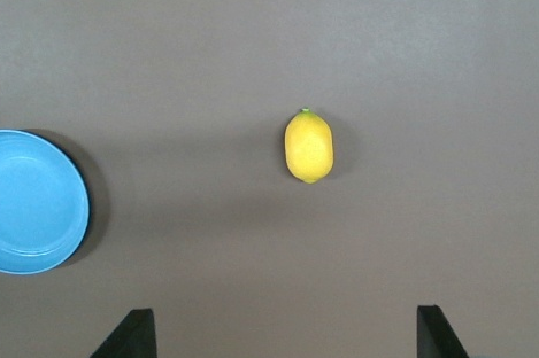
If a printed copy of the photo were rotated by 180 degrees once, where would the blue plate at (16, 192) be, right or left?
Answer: right
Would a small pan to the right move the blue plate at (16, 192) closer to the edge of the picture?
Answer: yes
